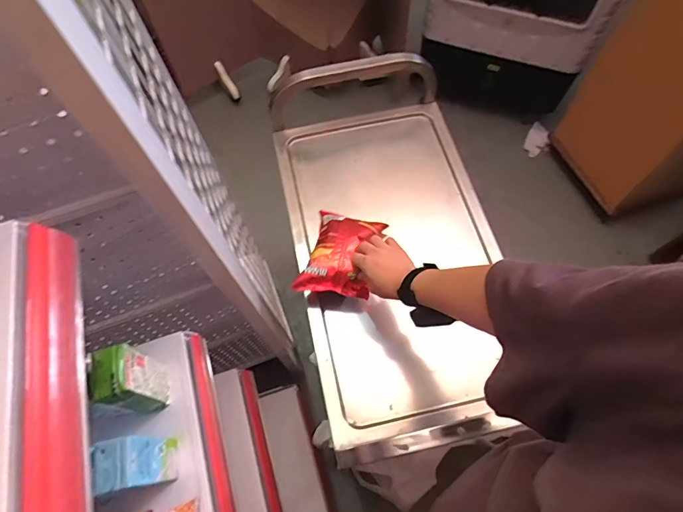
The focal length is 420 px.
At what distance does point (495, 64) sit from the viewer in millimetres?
1603

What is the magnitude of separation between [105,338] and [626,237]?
1.706 meters

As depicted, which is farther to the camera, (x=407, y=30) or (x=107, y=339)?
(x=407, y=30)

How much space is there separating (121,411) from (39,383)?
306 millimetres

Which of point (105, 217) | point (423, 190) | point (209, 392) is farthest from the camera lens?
point (423, 190)

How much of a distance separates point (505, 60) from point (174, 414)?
1.624 m

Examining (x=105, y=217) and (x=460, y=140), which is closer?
(x=105, y=217)

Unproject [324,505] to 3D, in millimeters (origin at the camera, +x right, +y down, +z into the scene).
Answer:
(-45, 678, 1130)

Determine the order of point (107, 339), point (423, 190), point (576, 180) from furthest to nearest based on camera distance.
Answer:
point (576, 180) → point (423, 190) → point (107, 339)

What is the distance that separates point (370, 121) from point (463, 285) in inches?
25.18

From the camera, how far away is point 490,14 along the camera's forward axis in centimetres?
142.1

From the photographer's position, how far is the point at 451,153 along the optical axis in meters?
0.921

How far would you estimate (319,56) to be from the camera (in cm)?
177.4

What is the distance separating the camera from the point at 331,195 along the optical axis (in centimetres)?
93.5

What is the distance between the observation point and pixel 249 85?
1.915 m

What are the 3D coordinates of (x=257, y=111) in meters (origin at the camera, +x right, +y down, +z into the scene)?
(-0.400, -0.694, 1.987)

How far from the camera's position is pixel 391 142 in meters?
0.984

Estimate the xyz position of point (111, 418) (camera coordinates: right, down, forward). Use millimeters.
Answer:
(-291, 206, 526)

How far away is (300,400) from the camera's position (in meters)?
1.238

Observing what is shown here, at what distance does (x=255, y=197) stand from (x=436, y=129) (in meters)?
1.488

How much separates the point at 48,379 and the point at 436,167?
0.816m

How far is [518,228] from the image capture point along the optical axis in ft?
5.943

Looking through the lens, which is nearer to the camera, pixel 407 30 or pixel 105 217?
pixel 105 217
